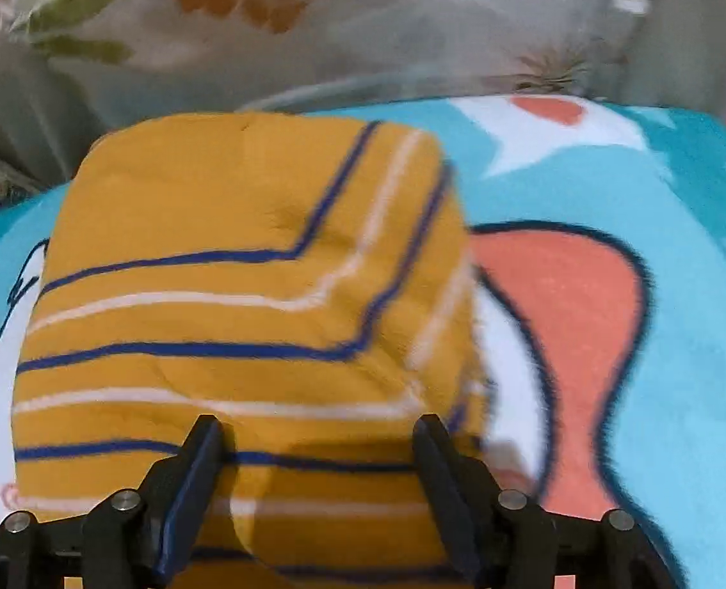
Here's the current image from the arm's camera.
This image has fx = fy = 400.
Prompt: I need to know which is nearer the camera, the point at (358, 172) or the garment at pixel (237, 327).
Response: The garment at pixel (237, 327).

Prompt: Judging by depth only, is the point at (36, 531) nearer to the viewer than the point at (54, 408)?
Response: Yes.

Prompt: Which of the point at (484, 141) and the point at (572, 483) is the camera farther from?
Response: The point at (484, 141).

